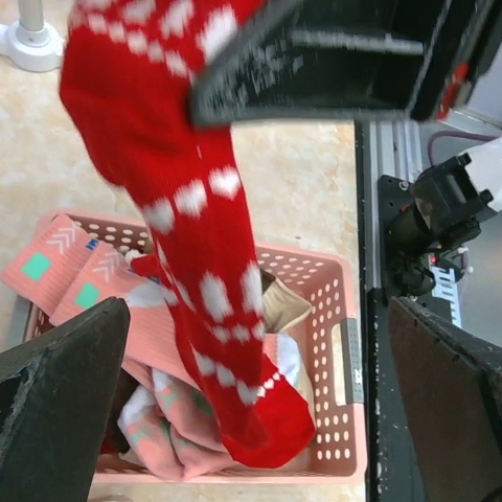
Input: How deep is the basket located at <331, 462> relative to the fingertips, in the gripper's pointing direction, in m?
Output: 0.04 m.
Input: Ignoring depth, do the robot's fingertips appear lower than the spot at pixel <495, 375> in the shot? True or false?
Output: False.
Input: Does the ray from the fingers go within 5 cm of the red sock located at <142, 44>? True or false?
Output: False.
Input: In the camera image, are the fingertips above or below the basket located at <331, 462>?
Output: Above.
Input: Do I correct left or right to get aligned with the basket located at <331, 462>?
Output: Right.
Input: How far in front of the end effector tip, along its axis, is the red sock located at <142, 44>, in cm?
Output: 3 cm.
